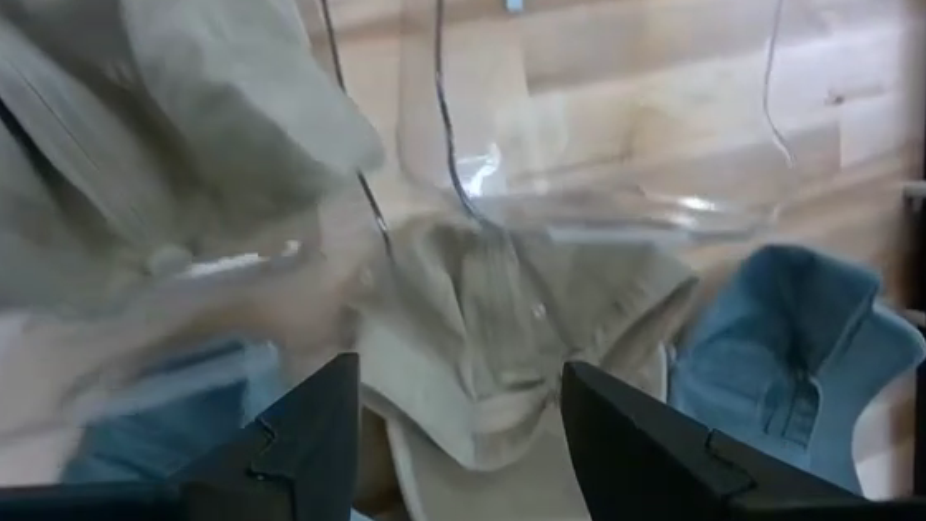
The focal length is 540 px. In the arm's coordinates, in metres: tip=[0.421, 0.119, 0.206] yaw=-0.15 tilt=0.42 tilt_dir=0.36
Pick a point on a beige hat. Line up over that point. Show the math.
Beige hat: at (490, 306)
Going straight down, the gripper lands at: (321, 281)
Error right in the picture ≈ 0.101 m
Error up in the picture ≈ -0.021 m
Picture right, in the arm's axes = (cos(yaw), sin(yaw)) = (cos(-0.15), sin(-0.15)) = (0.989, -0.149)
Picture up, in the arm's axes = (-sin(yaw), cos(yaw)) = (0.149, 0.989)
Move = error right × picture right + error up × picture up = 0.101 × (0.989, -0.149) + (-0.021) × (0.149, 0.989) = (0.097, -0.036) m
New position = tip + move = (0.421, 0.119) + (0.097, -0.036) = (0.518, 0.083) m
Distance to move = √(0.097² + (-0.036)²) = 0.103 m
Already lined up (within 0.02 m)? 0.103 ≥ 0.02, so no
